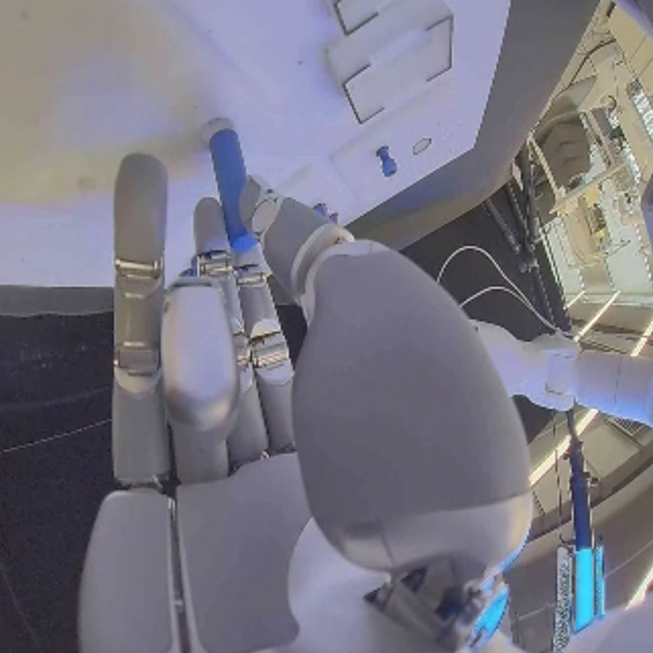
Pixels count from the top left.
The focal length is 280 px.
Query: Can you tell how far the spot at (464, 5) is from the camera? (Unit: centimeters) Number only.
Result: 10.2
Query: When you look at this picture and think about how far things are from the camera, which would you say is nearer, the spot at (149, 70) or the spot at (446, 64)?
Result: spot at (149, 70)
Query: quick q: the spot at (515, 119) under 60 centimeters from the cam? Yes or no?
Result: Yes
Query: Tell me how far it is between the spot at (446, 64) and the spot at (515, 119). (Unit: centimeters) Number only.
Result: 24.6
